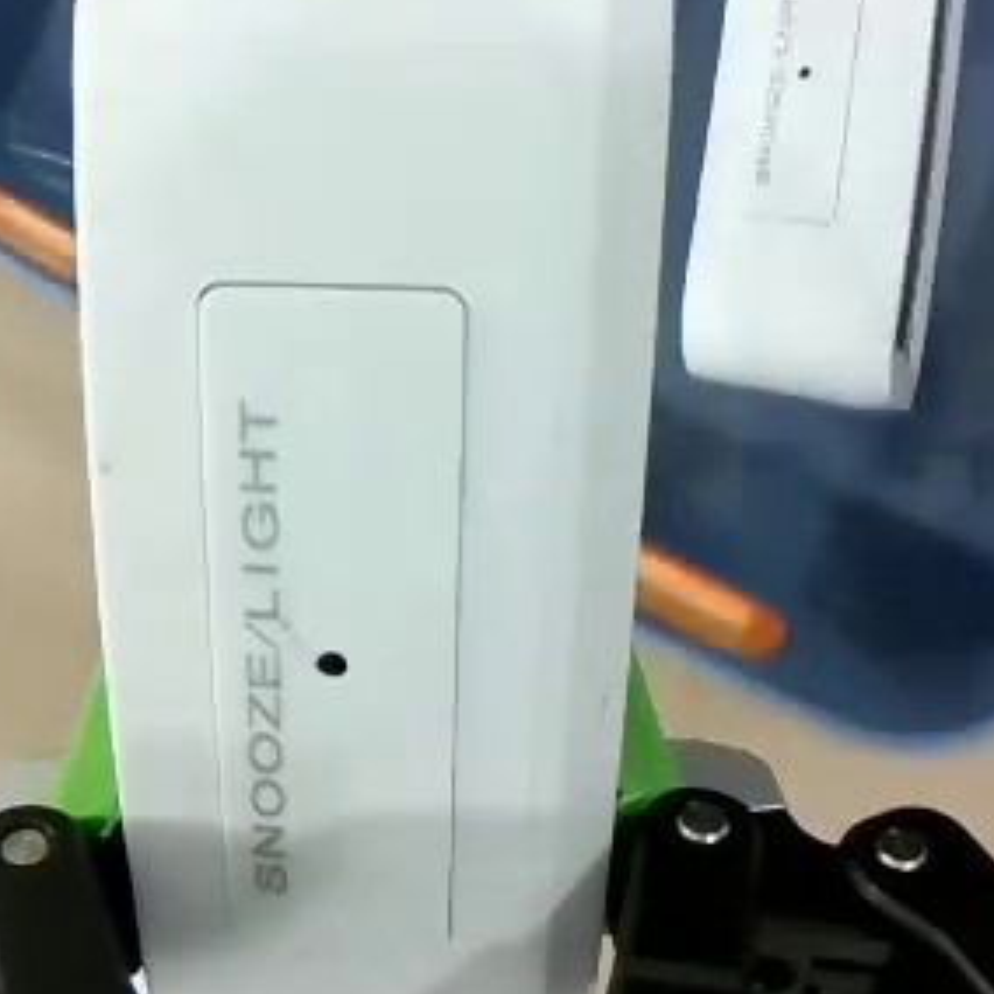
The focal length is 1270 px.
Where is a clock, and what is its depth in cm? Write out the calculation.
Position in the image: (365, 526)
Endpoints: (89, 476), (642, 476)
Span in the image = 642 − 89 = 553 px
Physical span ≈ 4.4 cm
Distance = focal length × physical span / span in the image = 1270 × 4.4 / 553 = 10.1 cm
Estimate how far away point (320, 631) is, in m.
0.101
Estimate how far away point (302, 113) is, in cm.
9.1
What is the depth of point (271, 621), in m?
0.101
